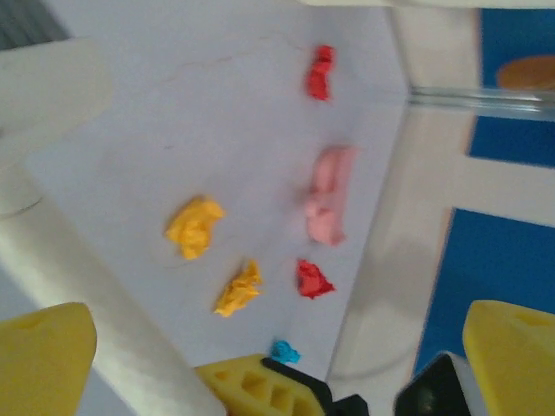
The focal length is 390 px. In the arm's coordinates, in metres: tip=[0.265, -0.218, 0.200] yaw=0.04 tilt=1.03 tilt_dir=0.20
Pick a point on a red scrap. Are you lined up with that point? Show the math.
Red scrap: at (315, 285)
Where the gripper would land if it went straight down: (116, 258)
Gap right in the image ≈ 0.339 m
Gap up in the image ≈ -0.232 m
Image right, in the arm's axes = (cos(yaw), sin(yaw)) = (cos(0.04), sin(0.04)) = (0.999, 0.040)
Image up, in the arm's axes = (-sin(yaw), cos(yaw)) = (-0.040, 0.999)
Move = gap right × image right + gap up × image up = 0.339 × (0.999, 0.040) + (-0.232) × (-0.040, 0.999) = (0.348, -0.218) m
New position = tip + move = (0.265, -0.218) + (0.348, -0.218) = (0.613, -0.436) m
Distance to move = √(0.348² + (-0.218)²) = 0.411 m
Lined up (within 0.02 m)? 0.411 ≥ 0.02, so no
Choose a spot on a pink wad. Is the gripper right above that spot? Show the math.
Pink wad: at (333, 166)
Where the gripper would land if it went straight down: (116, 258)
Gap right in the image ≈ 0.386 m
Gap up in the image ≈ -0.082 m (measured parallel to the ground, though from here the point appears above the landing spot)
Image right, in the arm's axes = (cos(yaw), sin(yaw)) = (cos(0.04), sin(0.04)) = (0.999, 0.040)
Image up, in the arm's axes = (-sin(yaw), cos(yaw)) = (-0.040, 0.999)
Move = gap right × image right + gap up × image up = 0.386 × (0.999, 0.040) + (-0.082) × (-0.040, 0.999) = (0.389, -0.066) m
New position = tip + move = (0.265, -0.218) + (0.389, -0.066) = (0.654, -0.284) m
Distance to move = √(0.389² + (-0.066)²) = 0.395 m
Lined up (within 0.02 m)? 0.395 ≥ 0.02, so no
